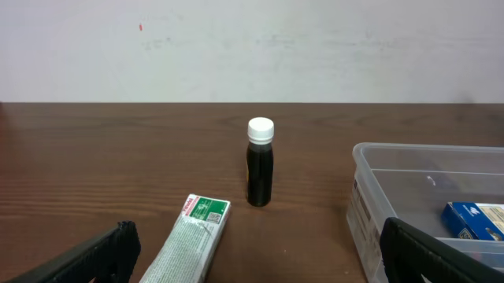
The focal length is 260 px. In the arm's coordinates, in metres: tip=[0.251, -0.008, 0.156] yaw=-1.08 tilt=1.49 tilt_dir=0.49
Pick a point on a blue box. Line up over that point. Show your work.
Blue box: at (473, 219)
Spot straight below the gripper: below the picture
Error right in the picture ≈ 0.244 m
Error up in the picture ≈ 0.127 m
Picture right, in the arm's axes = (cos(yaw), sin(yaw)) = (cos(-1.08), sin(-1.08)) = (0.471, -0.882)
Picture up, in the arm's axes = (-sin(yaw), cos(yaw)) = (0.882, 0.471)
Move = error right × picture right + error up × picture up = 0.244 × (0.471, -0.882) + 0.127 × (0.882, 0.471) = (0.227, -0.155) m
Goal = tip + move = (0.251, -0.008) + (0.227, -0.155) = (0.478, -0.163) m
Length of the move = √(0.227² + (-0.155)²) = 0.275 m
Lined up before the move (within 0.02 m)? 0.275 ≥ 0.02, so no
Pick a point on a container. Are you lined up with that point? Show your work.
Container: at (413, 177)
Spot straight below the gripper: below the picture
Error right in the picture ≈ 0.192 m
Error up in the picture ≈ 0.171 m
Picture right, in the arm's axes = (cos(yaw), sin(yaw)) = (cos(-1.08), sin(-1.08)) = (0.471, -0.882)
Picture up, in the arm's axes = (-sin(yaw), cos(yaw)) = (0.882, 0.471)
Move = error right × picture right + error up × picture up = 0.192 × (0.471, -0.882) + 0.171 × (0.882, 0.471) = (0.241, -0.089) m
Goal = tip + move = (0.251, -0.008) + (0.241, -0.089) = (0.492, -0.097) m
Length of the move = √(0.241² + (-0.089)²) = 0.257 m
Lined up (within 0.02 m)? 0.257 ≥ 0.02, so no
